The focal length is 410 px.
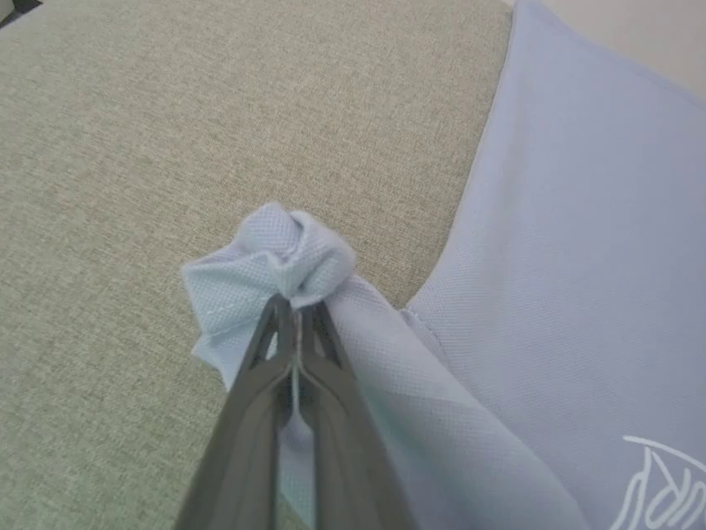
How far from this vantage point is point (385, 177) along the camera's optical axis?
0.173 m

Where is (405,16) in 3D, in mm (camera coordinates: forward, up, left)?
(257, 160, -34)

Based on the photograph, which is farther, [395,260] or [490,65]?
[490,65]

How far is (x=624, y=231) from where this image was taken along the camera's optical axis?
0.628 feet

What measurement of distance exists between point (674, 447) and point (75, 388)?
0.197 meters

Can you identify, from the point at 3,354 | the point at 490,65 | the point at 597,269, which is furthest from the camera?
the point at 490,65

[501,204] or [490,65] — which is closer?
[501,204]

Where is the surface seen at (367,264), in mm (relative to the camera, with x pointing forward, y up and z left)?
(151, 0, -5)

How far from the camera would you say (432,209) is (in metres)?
0.171

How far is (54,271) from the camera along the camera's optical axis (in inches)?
4.93

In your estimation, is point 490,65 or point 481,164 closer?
point 481,164

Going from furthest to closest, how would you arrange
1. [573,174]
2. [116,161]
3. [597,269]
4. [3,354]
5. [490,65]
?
[490,65] → [573,174] → [597,269] → [116,161] → [3,354]

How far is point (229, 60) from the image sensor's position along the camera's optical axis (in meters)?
0.191

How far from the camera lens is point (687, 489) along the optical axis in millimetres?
143

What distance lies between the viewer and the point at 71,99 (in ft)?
0.529

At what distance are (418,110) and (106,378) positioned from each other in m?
0.176

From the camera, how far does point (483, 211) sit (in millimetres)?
175

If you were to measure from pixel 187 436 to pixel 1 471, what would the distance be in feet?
0.163

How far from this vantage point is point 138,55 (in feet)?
0.598

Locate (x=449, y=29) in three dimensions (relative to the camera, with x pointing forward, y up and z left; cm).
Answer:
(26.3, 15.3, -6.3)

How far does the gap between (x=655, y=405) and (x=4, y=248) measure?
9.26 inches

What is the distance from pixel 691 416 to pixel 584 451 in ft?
0.164

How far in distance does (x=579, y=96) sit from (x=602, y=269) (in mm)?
116
